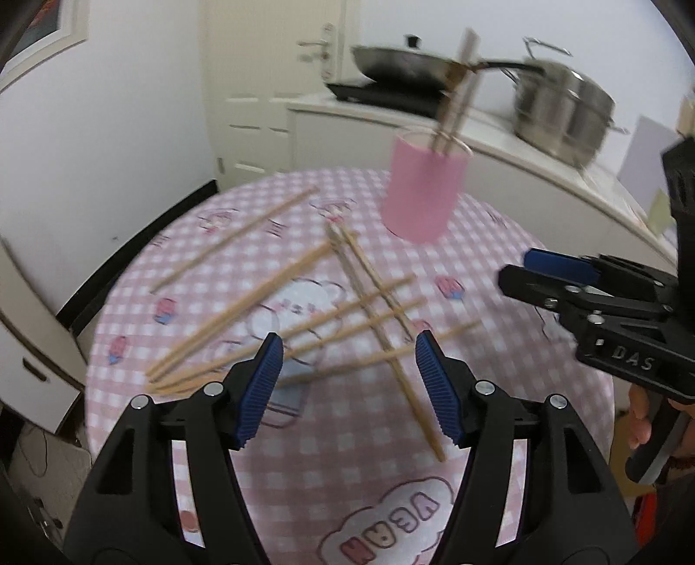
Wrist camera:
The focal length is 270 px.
- please estimate depth for the spot at <143, 308>
- Estimated at 20.5 cm.
- Depth estimate for the spot at <132, 347>, please.
- Looks like 17.5 cm.
- quick q: the spot at <362, 241> under 20 cm from the cam?
- No.
